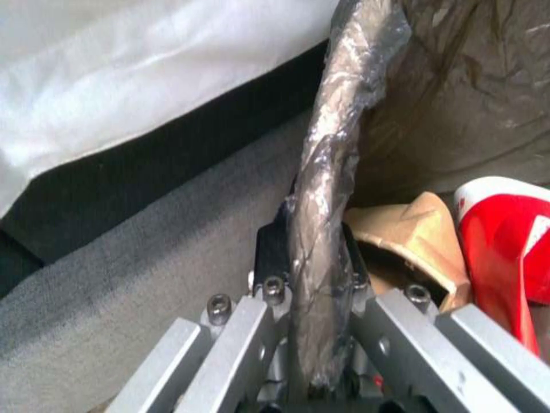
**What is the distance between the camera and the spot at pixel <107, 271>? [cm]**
29.6

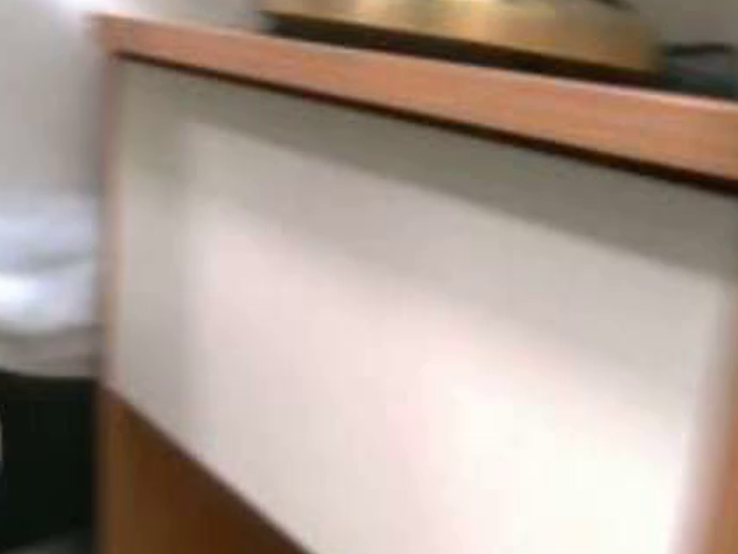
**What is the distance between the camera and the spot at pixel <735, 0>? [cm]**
50.6

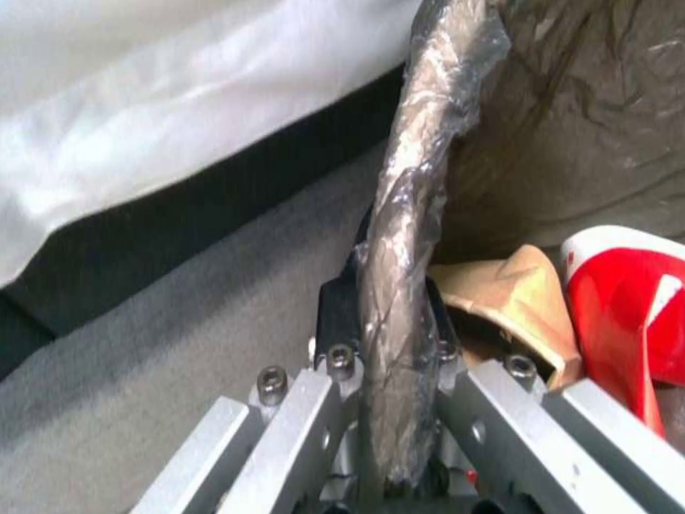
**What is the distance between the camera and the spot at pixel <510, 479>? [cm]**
7.7

